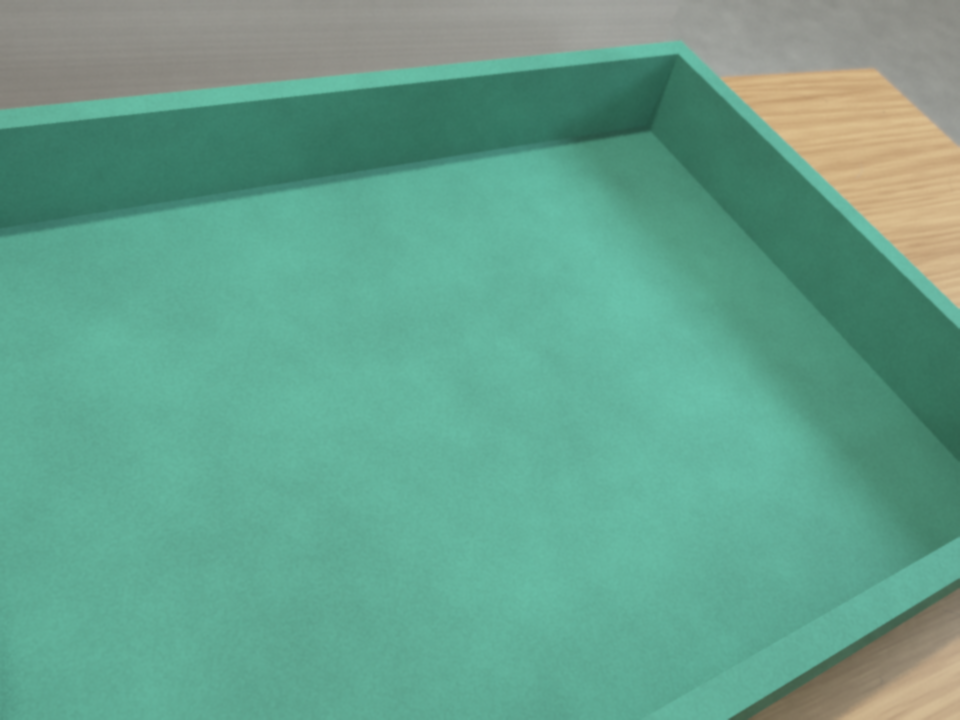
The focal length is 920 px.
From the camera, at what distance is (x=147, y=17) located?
39.3cm

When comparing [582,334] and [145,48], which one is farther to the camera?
[145,48]

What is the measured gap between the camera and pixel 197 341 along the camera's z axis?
214 mm

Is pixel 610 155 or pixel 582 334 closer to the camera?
pixel 582 334

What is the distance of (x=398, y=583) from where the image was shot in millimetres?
187

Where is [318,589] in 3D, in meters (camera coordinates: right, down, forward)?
(-0.032, 0.045, 0.182)

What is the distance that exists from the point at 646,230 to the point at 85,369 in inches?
6.49

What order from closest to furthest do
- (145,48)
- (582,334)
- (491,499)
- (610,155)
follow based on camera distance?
(491,499) < (582,334) < (610,155) < (145,48)

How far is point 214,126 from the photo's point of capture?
0.23 metres

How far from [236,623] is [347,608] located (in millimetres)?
21

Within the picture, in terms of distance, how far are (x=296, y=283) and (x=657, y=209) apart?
0.397 ft

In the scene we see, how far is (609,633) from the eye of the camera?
0.19 metres

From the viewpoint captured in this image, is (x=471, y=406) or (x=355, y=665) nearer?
(x=355, y=665)

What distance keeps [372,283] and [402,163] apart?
0.05 m

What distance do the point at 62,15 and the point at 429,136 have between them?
203 mm

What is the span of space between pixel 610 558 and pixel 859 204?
19.1 cm

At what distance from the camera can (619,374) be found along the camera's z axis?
24.0cm

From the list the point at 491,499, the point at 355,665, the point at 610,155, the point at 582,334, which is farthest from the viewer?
the point at 610,155

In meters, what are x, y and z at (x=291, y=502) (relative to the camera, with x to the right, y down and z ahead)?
(-0.039, 0.030, 0.193)

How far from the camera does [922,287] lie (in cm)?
24.9

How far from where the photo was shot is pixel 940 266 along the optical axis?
0.32 metres

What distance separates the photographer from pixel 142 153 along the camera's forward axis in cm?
22.5

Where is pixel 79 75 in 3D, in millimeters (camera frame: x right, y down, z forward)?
(-174, -124, 400)
